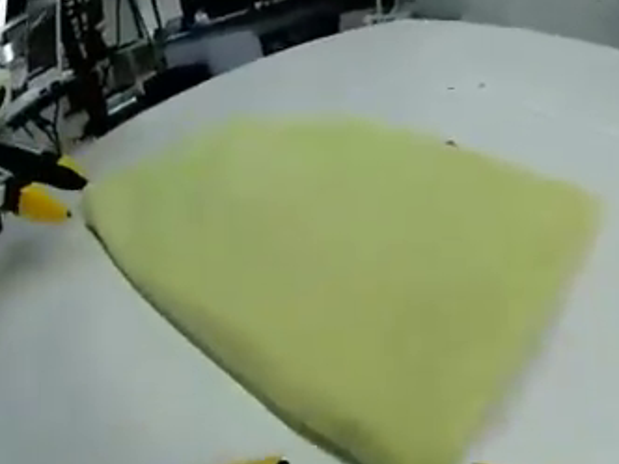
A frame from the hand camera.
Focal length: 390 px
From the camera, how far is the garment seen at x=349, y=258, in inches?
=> 8.1 in
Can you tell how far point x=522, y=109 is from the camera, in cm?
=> 34.2 cm
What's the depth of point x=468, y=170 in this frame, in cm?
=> 25.3 cm
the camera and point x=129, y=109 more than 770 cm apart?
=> nope
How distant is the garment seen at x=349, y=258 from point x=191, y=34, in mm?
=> 2679 mm
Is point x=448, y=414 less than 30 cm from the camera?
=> yep
